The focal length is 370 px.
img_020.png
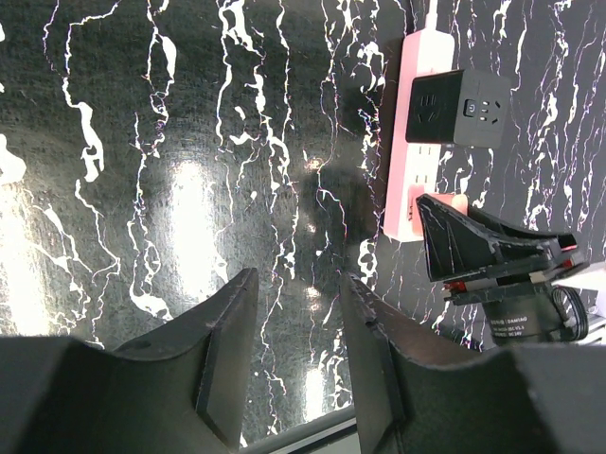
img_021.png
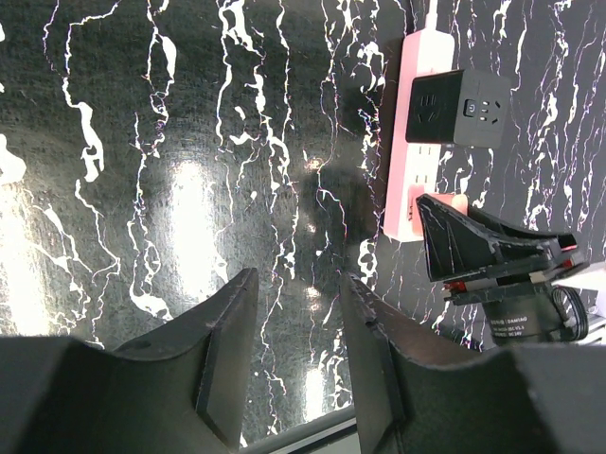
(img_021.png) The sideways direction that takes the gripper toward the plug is right.
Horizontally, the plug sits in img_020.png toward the right.
